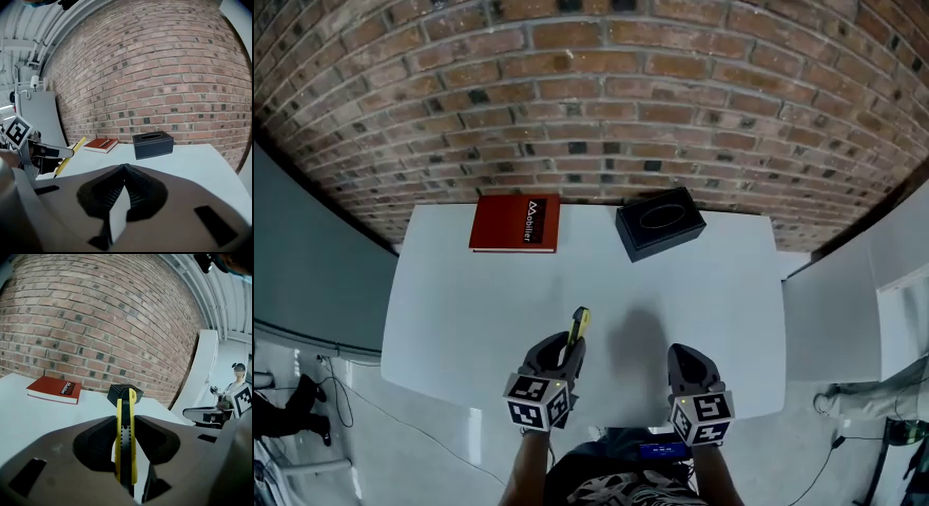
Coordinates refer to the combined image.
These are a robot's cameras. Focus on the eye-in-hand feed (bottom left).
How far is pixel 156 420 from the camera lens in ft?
0.240

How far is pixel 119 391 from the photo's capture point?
37.1 cm

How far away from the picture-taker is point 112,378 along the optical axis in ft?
1.605

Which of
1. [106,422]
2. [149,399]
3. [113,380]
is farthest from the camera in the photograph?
[149,399]

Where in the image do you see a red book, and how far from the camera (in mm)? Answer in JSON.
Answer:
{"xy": [54, 389], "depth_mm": 251}

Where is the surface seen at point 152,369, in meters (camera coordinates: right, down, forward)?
(0.225, -0.086, 0.614)

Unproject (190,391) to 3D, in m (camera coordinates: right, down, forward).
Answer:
(0.847, 0.151, 0.796)

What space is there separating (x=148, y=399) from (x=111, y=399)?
0.390m

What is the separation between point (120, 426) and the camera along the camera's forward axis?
9.6 centimetres

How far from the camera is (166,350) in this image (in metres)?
0.609

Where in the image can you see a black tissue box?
(121, 392)

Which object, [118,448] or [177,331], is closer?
[118,448]

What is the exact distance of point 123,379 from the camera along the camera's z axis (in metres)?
0.529

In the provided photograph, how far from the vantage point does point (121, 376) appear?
1.684 feet

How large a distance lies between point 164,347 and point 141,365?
0.930 ft

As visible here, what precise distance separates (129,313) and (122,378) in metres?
0.433

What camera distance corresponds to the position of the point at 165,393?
84.7 centimetres

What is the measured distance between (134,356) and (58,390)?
47.9 cm

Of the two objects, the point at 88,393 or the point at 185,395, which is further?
the point at 185,395
